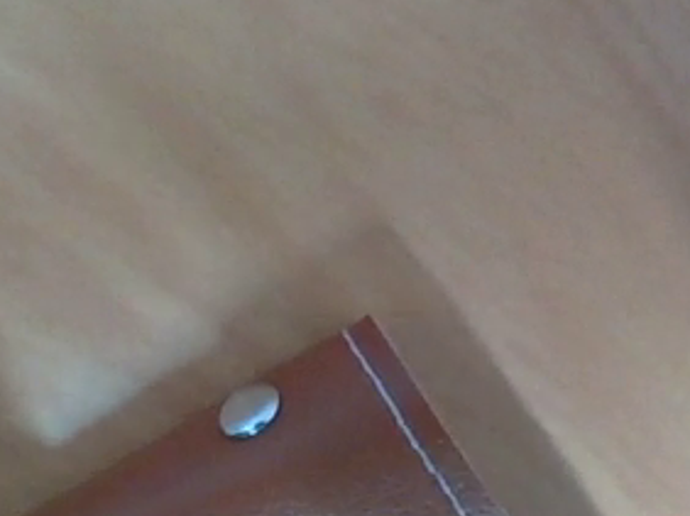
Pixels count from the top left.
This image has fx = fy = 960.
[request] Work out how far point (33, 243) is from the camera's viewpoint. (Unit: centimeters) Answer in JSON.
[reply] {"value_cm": 9.7}
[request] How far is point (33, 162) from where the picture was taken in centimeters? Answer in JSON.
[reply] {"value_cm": 9.5}
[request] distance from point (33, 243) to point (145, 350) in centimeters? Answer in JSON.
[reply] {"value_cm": 1.6}
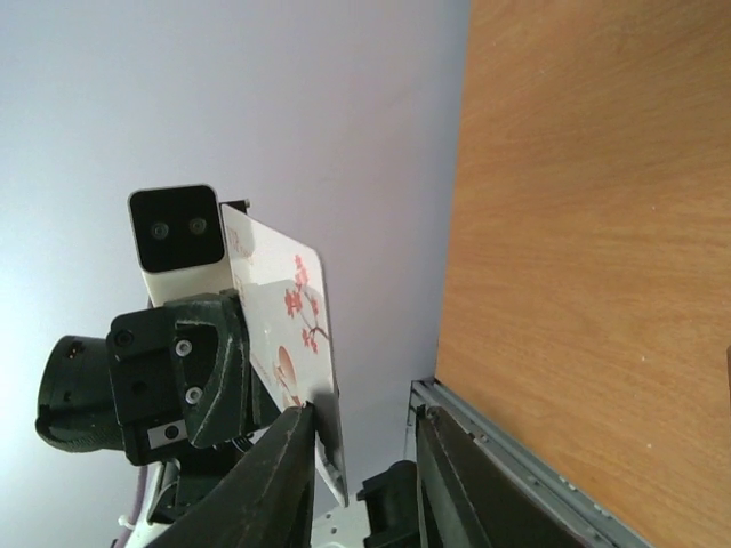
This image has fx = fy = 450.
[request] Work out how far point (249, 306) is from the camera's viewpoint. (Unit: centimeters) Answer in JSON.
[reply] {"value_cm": 14.4}
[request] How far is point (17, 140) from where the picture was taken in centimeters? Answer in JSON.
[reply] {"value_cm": 58.2}
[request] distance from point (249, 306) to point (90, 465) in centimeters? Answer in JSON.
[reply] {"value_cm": 65.6}
